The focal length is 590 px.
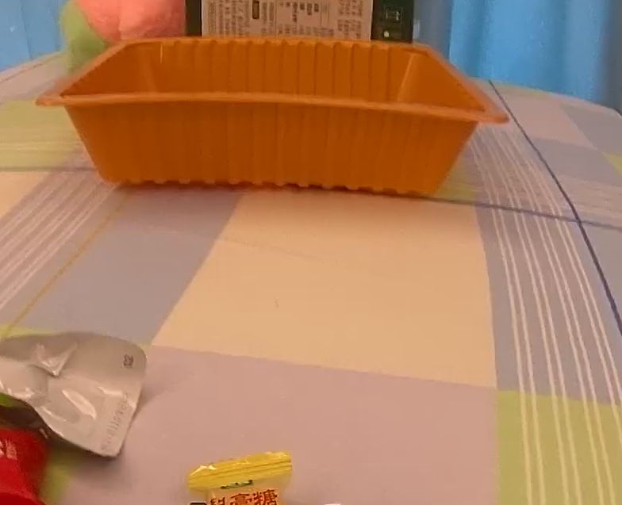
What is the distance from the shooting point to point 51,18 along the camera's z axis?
1083mm

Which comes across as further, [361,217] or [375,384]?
[361,217]

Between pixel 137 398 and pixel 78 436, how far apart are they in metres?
0.033

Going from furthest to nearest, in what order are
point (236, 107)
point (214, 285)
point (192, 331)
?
point (236, 107) > point (214, 285) > point (192, 331)

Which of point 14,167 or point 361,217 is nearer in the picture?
point 361,217

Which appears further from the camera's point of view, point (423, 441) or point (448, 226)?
point (448, 226)

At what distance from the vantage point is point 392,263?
0.315 meters

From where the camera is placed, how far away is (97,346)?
0.218 metres

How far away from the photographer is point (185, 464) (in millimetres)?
194

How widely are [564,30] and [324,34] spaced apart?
438mm

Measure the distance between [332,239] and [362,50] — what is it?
0.785 ft

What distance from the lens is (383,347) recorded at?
0.839 ft

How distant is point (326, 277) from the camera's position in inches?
11.83

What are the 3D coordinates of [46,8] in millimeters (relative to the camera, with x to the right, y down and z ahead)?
(-525, -535, 1079)

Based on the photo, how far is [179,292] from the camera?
0.282 meters

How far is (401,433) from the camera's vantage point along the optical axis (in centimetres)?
21.3

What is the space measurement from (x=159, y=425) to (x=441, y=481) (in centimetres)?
10.6

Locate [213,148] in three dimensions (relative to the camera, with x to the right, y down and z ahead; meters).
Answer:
(-0.058, -0.064, 0.353)

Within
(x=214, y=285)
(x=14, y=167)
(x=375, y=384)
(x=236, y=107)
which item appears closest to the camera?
(x=375, y=384)

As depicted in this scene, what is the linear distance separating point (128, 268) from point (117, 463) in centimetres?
13.0

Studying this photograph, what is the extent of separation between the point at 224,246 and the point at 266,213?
4.4cm

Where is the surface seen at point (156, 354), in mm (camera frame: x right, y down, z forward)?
(-66, 42, 244)

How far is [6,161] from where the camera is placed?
0.428 m
